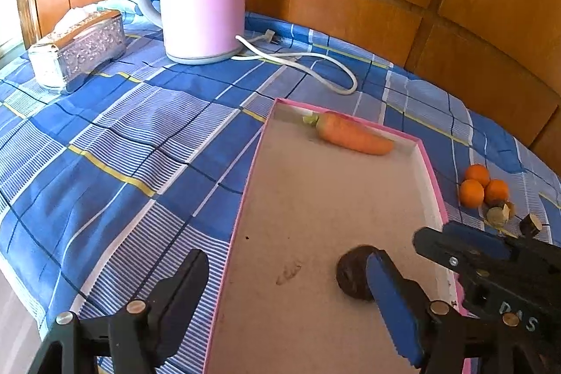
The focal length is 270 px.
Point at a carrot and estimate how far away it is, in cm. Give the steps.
Pixel: (354, 136)
Edges: (342, 148), (353, 119)
Size in the image = sqrt((353 - 342)^2 + (148 - 119)^2) = 31 px
True size ≈ 3.6 cm
Depth = focal length * true size / size in the image = 270 * 3.6 / 31 = 31.4 cm
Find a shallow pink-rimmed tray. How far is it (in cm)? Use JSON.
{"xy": [245, 200], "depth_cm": 20.2}
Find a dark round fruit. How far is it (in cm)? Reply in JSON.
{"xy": [352, 276], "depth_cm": 18.0}
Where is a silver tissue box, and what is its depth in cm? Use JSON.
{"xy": [80, 48], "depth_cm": 30.1}
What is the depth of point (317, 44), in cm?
49.6
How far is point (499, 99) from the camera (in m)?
0.42
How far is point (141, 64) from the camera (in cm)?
38.5
